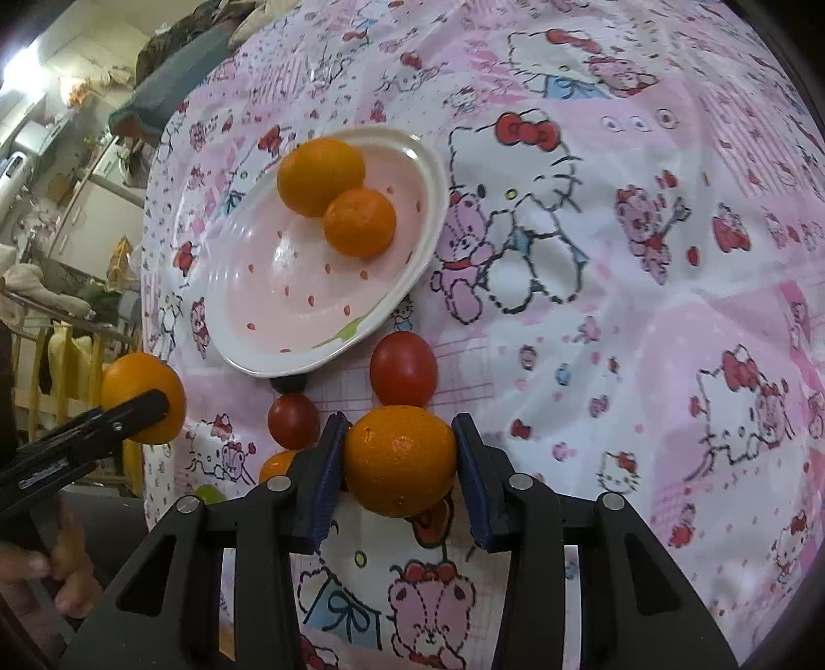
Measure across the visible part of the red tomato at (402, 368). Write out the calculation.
Real size ≈ 3.0 cm
Opposite edges: (369, 367), (436, 370)
Size in the image = √((436 - 369)² + (370 - 367)²) = 67 px
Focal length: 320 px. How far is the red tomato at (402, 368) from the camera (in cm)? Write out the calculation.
Depth = focal length × real size / size in the image = 320 × 3.0 / 67 = 14.3 cm
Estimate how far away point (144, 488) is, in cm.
23.6
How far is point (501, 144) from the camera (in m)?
0.158
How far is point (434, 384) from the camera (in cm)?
14.5
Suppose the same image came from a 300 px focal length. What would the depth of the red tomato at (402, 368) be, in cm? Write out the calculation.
Depth = focal length × real size / size in the image = 300 × 3.0 / 67 = 13.4 cm
